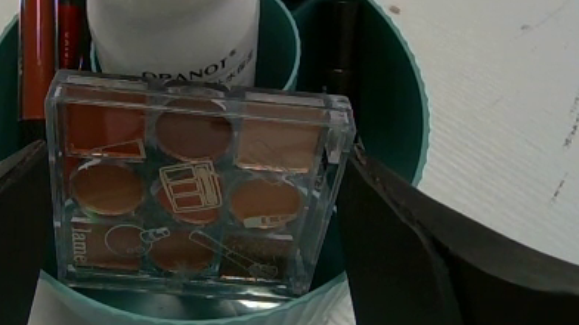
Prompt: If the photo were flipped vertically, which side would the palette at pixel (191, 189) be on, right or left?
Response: left

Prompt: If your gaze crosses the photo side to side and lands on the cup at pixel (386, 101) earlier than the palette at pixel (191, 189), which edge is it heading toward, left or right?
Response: left

